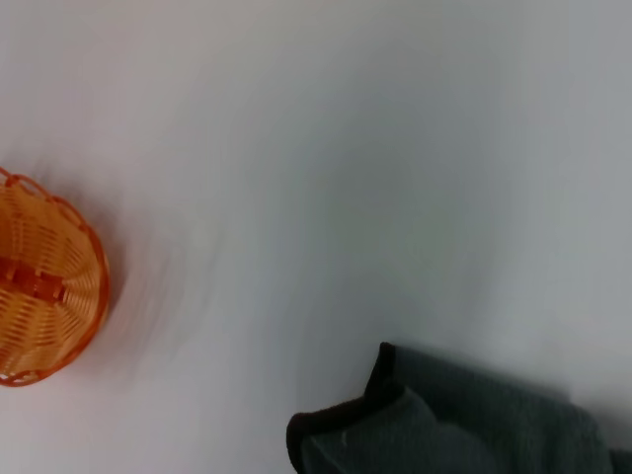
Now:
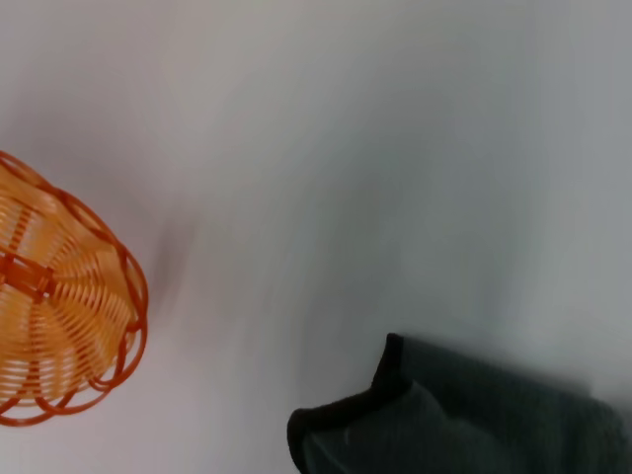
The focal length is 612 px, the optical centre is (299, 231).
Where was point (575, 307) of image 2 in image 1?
[554, 318]
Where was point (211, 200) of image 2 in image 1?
[214, 216]
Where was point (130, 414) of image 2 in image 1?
[134, 419]
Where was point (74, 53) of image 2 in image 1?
[83, 74]
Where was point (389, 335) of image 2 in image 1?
[382, 344]
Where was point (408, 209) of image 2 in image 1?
[400, 226]
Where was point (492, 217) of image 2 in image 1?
[478, 234]
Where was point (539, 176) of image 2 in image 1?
[522, 196]
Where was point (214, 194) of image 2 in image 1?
[217, 209]
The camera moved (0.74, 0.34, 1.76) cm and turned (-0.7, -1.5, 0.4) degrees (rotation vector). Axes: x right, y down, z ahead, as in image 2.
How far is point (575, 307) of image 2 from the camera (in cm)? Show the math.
In image 1: (554, 318)
Lens distortion: small
Corrected for the turn = (554, 318) rotated by (0.7, 1.5, -0.4) degrees = (573, 309)
Shift in x = 573 - 575 = -2 px, too small to triangulate
Depth ~ 27.7 cm
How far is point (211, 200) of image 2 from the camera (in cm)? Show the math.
In image 1: (214, 216)
Lens distortion: small
Corrected for the turn = (214, 216) rotated by (0.7, 1.5, -0.4) degrees = (230, 209)
Shift in x = 230 - 211 = 19 px
Pixels from centre = 230 - 299 = -69 px
Depth = (focal length * move right - pixels from centre * move ahead) / shift = (612 * 0.74 - (-69) * 1.76) / 19 = (452.88 - (-121.44)) / 19 = 574.32 / 19 = 30.2 cm
